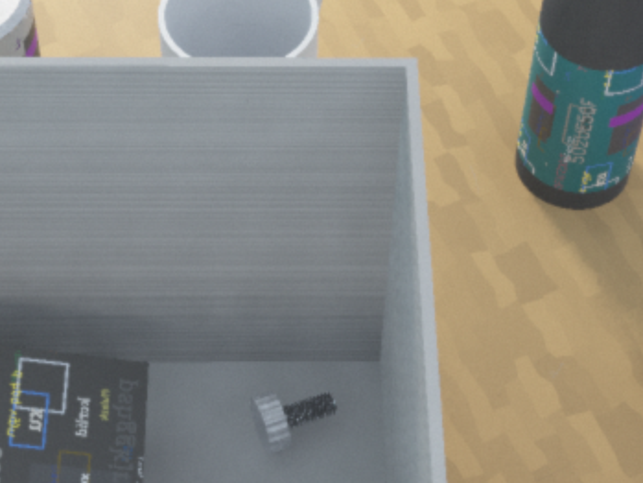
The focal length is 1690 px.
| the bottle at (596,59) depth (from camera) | 81.7 cm |
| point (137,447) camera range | 74.7 cm |
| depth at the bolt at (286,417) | 80.4 cm |
